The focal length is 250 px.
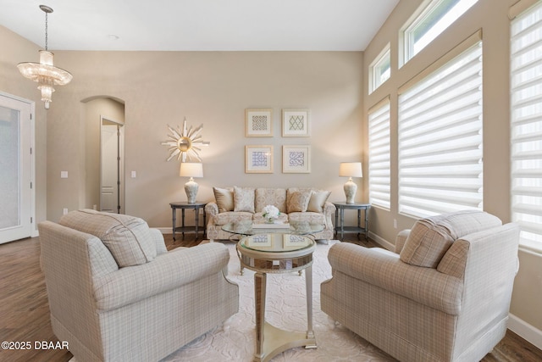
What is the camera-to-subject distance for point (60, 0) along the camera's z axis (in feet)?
10.5

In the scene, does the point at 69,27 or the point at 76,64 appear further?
the point at 76,64

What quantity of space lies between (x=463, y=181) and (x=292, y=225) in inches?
66.7

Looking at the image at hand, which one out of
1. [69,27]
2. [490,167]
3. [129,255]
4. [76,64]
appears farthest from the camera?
[76,64]

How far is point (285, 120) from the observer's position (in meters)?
4.55

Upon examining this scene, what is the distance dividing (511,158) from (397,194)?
1.60 metres

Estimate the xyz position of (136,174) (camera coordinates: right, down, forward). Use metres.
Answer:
(-2.51, -0.13, 4.58)

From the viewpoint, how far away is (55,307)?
1.44 meters

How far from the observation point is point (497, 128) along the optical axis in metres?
1.85

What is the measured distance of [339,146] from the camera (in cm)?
457

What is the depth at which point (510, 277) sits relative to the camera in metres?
1.40

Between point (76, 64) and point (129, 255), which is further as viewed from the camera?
point (76, 64)

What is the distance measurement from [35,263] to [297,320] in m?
3.34

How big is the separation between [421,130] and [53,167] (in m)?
6.01

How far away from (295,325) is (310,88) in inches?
156

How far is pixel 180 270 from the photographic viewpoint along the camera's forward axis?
52.5 inches

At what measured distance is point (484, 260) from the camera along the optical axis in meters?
1.18

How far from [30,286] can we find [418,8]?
511 cm

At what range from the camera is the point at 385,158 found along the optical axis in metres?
3.70

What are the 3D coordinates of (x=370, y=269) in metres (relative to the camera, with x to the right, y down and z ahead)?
(0.55, 0.48, 1.35)

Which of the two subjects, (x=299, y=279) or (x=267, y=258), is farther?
(x=299, y=279)

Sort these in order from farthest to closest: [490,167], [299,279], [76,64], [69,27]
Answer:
[76,64]
[69,27]
[299,279]
[490,167]

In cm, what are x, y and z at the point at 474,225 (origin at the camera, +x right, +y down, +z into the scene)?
(108, 24, 130)
